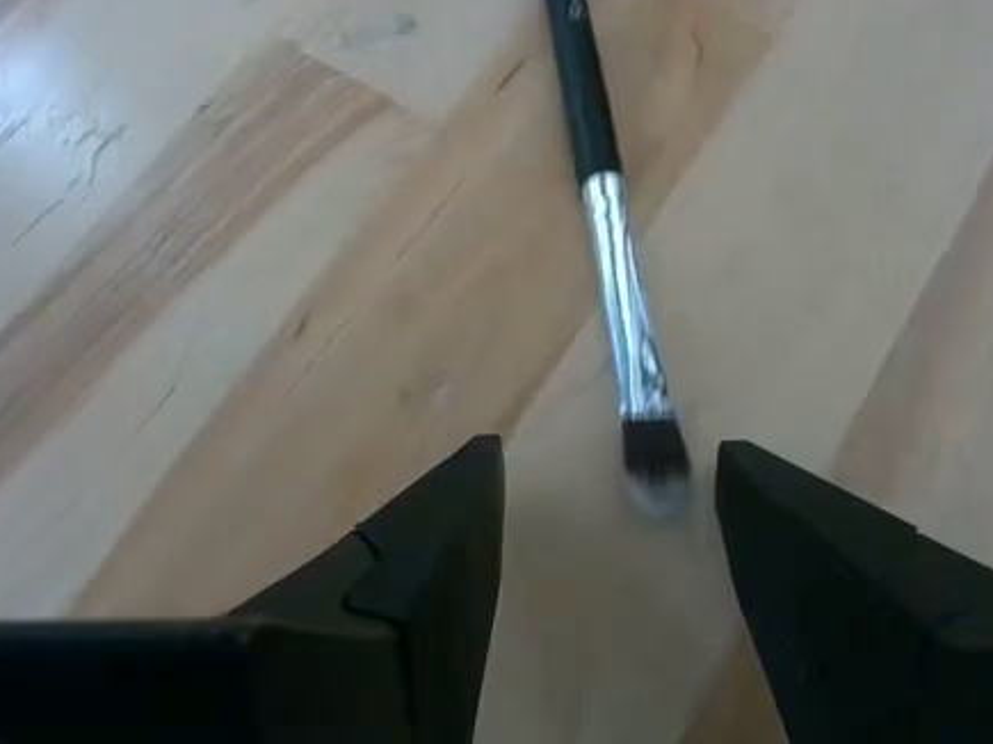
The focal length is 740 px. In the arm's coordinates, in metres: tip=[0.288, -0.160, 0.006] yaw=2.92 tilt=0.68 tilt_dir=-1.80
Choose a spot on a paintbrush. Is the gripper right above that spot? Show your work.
Paintbrush: pixel (596, 197)
Where the gripper would land: (610, 475)
Offset right in the image ≈ -0.001 m
Offset up in the image ≈ 0.047 m
Image right, in the arm's axes = (cos(yaw), sin(yaw)) = (cos(2.92), sin(2.92)) = (-0.976, 0.220)
Image up, in the arm's axes = (-sin(yaw), cos(yaw)) = (-0.220, -0.976)
Move = offset right × image right + offset up × image up = -0.001 × (-0.976, 0.220) + 0.047 × (-0.220, -0.976) = (-0.009, -0.046) m
New position = tip + move = (0.288, -0.160) + (-0.009, -0.046) = (0.279, -0.206) m
Distance to move = √((-0.009)² + (-0.046)²) = 0.047 m
Lined up (within 0.02 m)? 0.047 ≥ 0.02, so no
